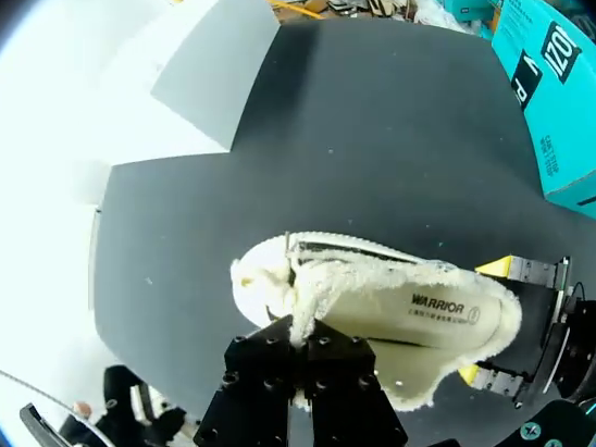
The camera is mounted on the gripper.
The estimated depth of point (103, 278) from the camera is 34.8 centimetres.
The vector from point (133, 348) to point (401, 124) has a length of 54.0 centimetres.
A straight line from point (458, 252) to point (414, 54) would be 26.9 centimetres long.
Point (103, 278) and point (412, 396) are 54.3 centimetres apart.
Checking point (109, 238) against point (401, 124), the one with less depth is point (401, 124).
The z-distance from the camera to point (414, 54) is 22.7 centimetres.
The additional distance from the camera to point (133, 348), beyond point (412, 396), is 20.5 centimetres.
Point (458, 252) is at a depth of 18.2 centimetres.
